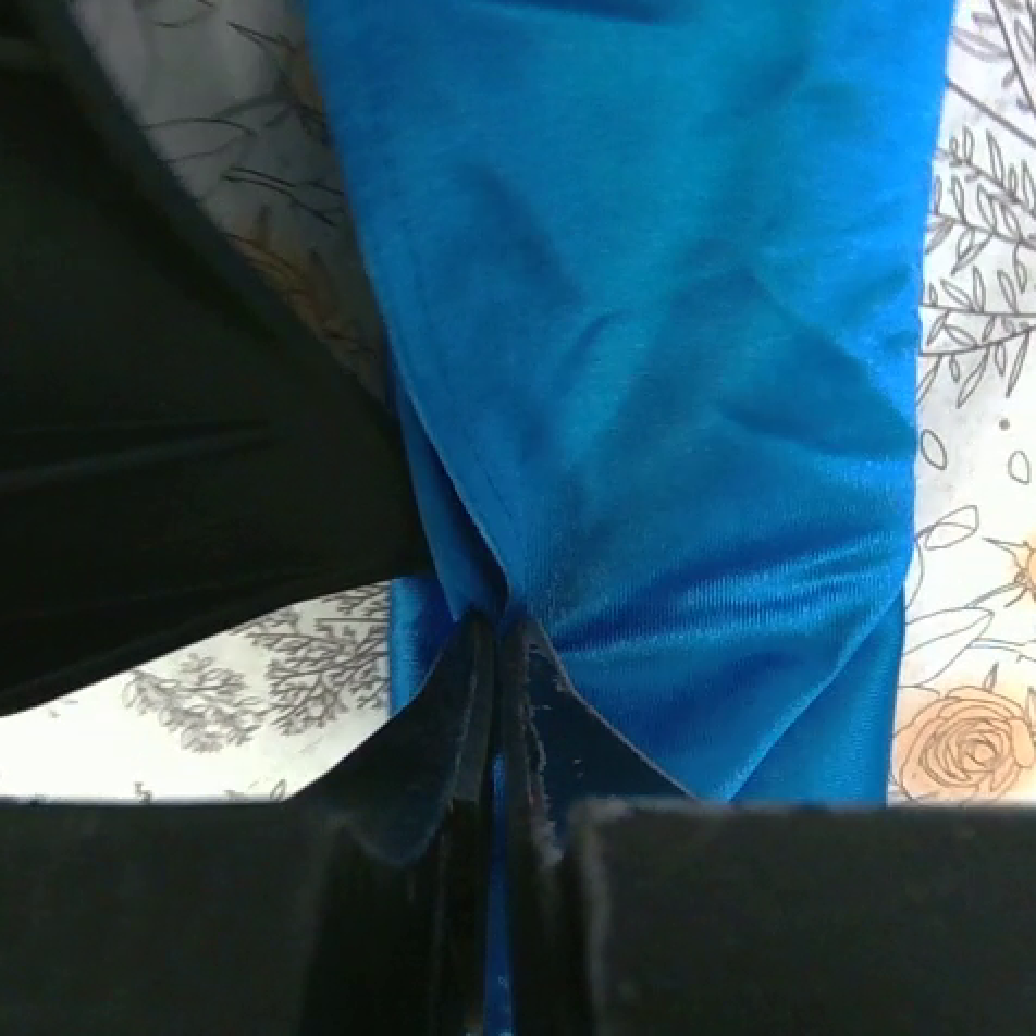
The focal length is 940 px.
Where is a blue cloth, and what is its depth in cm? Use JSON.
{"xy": [640, 155], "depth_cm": 13.3}
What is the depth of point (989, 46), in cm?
13.3
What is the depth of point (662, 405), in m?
0.143
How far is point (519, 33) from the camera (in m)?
0.128
